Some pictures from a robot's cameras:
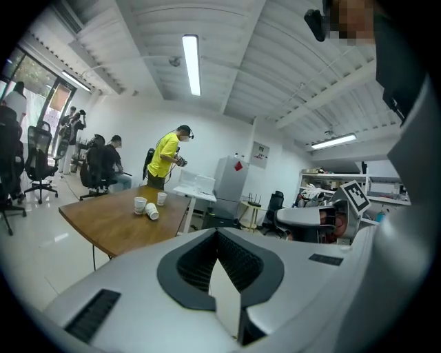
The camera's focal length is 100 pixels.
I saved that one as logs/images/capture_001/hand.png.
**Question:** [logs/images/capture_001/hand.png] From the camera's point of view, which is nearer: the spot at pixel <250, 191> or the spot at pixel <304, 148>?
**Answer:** The spot at pixel <250, 191>.

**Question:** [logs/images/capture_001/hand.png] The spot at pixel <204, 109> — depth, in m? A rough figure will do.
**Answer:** 2.5 m.

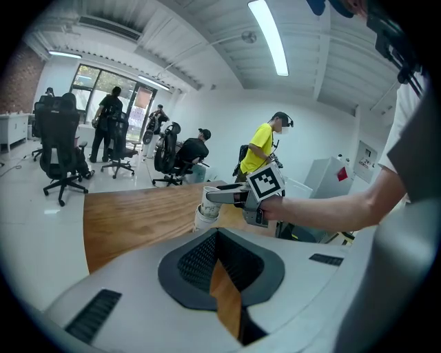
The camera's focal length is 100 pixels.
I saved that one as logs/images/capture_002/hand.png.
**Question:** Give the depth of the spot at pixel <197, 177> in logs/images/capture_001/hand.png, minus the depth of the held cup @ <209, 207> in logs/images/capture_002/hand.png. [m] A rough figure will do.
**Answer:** 1.3 m.

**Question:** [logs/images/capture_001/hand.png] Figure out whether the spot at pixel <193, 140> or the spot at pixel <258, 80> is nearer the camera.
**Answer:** The spot at pixel <258, 80>.

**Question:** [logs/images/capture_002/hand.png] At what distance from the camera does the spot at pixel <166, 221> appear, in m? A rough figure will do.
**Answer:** 0.3 m.

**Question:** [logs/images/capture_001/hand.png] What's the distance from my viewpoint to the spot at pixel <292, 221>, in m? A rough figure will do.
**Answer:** 0.1 m.

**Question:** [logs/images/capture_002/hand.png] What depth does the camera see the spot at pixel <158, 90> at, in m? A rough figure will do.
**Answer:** 3.3 m.

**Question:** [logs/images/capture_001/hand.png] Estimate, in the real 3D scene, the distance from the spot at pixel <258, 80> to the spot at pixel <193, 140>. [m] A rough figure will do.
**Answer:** 1.9 m.

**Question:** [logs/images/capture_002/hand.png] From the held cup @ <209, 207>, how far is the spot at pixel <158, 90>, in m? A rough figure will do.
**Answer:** 5.3 m.

